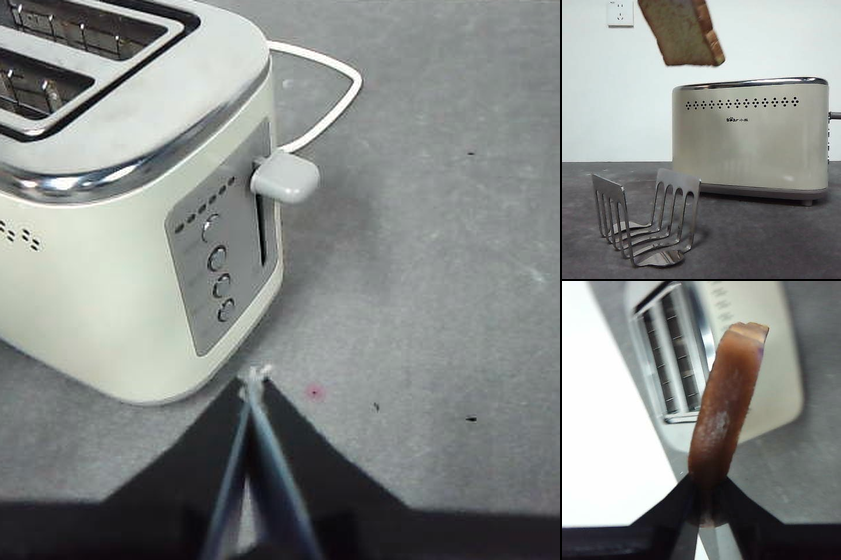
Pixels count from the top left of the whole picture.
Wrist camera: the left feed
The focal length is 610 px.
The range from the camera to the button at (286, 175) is 292 mm.
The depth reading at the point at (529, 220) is 454 mm.
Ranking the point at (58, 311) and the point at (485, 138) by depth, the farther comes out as the point at (485, 138).
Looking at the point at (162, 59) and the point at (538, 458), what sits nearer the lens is the point at (162, 59).
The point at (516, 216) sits 458 mm from the camera.
